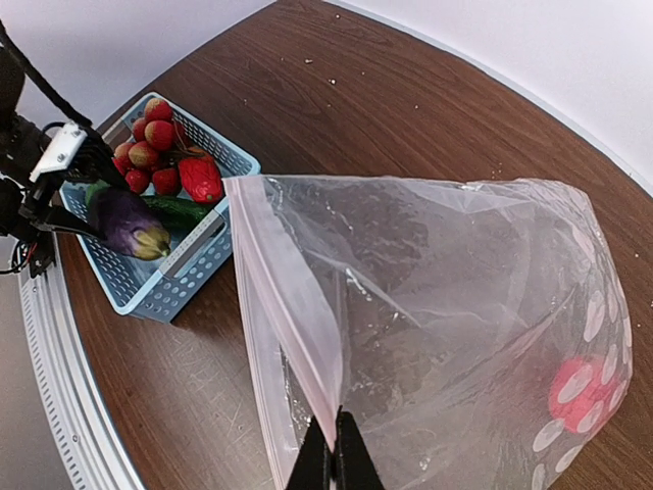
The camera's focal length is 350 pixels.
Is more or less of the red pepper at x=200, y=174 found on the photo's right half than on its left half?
less

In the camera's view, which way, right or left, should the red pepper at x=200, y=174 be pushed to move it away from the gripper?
left

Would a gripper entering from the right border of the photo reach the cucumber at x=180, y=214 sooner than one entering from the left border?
no

